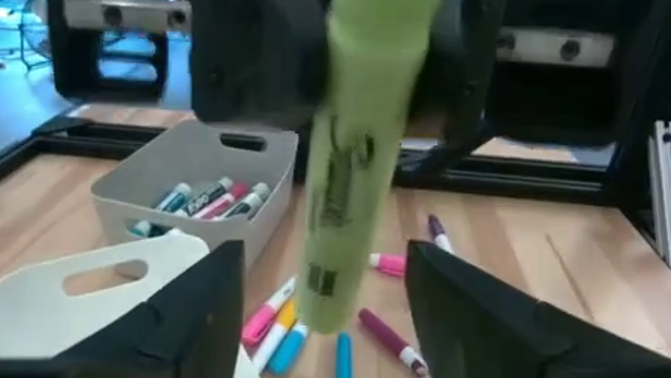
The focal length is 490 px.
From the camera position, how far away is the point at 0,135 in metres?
2.578

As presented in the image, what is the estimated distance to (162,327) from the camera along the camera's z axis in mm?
65

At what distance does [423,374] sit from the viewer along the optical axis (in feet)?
1.160

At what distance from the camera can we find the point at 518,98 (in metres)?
0.167

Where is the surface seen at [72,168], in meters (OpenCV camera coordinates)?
(-0.335, -0.026, 0.586)

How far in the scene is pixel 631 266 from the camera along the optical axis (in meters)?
0.492

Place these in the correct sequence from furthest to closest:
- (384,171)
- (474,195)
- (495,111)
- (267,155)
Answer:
1. (474,195)
2. (267,155)
3. (495,111)
4. (384,171)

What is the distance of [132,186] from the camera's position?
454 millimetres

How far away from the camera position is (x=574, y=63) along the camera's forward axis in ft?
0.529

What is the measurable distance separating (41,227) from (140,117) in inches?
11.84

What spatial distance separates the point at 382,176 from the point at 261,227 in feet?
1.100

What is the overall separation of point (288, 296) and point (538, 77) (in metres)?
0.291

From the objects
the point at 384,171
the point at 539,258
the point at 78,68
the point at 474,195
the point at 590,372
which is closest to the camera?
the point at 590,372

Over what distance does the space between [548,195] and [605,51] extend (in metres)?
0.462

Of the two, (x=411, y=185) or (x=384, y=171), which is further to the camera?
(x=411, y=185)

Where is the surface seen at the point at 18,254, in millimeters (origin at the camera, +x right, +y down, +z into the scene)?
(-302, 63, 433)

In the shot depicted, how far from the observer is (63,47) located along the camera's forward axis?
0.144 meters

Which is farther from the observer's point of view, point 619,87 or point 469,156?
point 469,156

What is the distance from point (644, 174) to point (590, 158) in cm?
10.4

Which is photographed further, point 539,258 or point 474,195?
point 474,195

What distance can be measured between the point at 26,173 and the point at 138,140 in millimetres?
148

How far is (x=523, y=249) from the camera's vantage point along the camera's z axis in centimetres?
50.4

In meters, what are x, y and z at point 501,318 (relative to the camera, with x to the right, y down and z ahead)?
(0.024, 0.019, 0.073)
